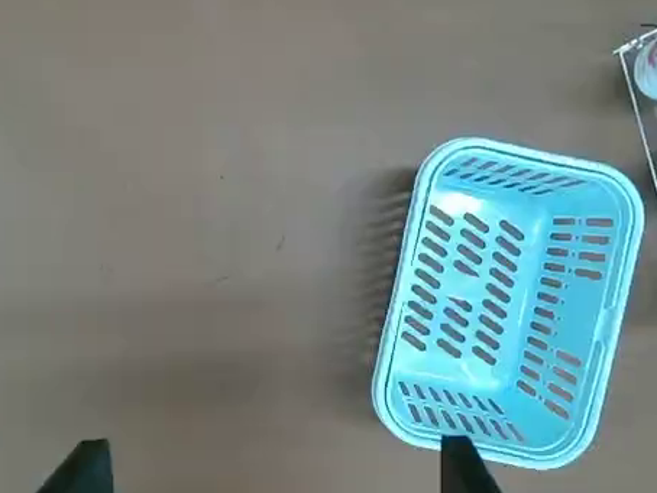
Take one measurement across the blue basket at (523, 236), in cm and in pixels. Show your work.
True span ≈ 19.8 cm
Opposite edges: (395, 279), (620, 329)
Span in the image = √((620 − 395)² + (329 − 279)²) = 230 px
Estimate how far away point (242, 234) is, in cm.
62.4
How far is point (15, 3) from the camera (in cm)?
61.0
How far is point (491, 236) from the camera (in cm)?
62.7
